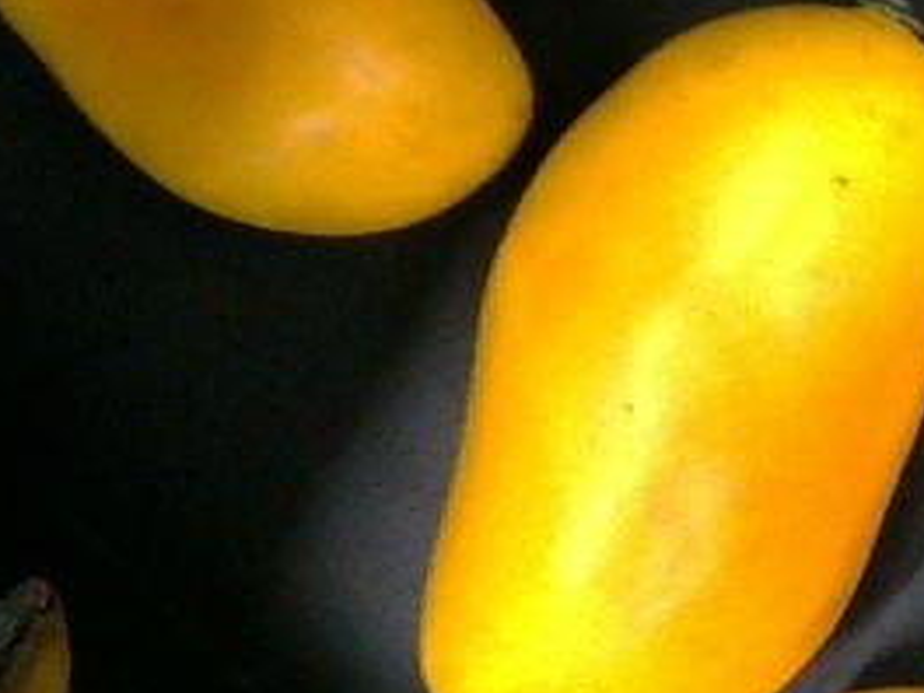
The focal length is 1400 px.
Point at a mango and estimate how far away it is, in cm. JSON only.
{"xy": [705, 379], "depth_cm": 17.8}
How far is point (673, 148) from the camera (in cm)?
18.0
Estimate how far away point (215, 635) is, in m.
0.260
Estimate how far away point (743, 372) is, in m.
0.177
